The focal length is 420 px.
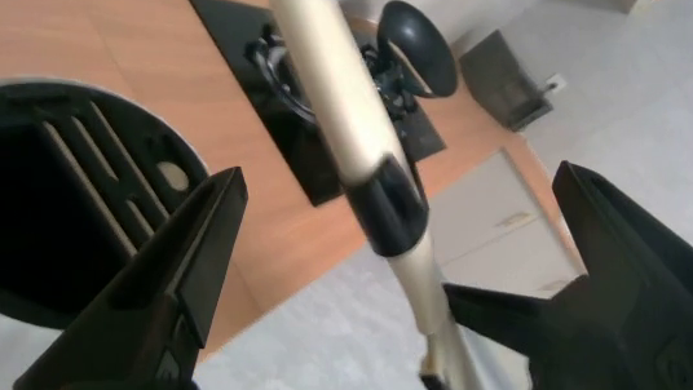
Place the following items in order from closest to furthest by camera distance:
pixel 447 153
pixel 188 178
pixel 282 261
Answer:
pixel 188 178, pixel 282 261, pixel 447 153

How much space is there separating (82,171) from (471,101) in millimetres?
1679

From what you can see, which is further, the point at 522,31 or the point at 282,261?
the point at 522,31

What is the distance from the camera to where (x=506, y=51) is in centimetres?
171.6

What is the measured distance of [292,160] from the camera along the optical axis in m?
0.70

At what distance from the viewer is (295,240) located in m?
0.61

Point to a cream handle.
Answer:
(334, 89)

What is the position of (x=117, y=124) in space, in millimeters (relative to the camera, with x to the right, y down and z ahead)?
(-125, -38, 238)

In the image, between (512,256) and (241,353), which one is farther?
(512,256)

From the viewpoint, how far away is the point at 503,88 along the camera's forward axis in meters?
1.77

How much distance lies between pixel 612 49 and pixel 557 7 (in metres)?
0.31

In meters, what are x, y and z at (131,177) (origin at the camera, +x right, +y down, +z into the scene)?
(-0.114, -0.009, 0.230)

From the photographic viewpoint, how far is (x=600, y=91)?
185.6 centimetres

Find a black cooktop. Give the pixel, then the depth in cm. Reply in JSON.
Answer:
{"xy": [298, 154], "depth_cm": 71.6}

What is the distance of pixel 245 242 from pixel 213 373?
0.86m

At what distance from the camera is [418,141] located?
1.06 meters

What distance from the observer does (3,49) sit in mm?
431

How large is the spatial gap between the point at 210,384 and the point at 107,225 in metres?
1.14

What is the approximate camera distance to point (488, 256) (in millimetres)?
1864
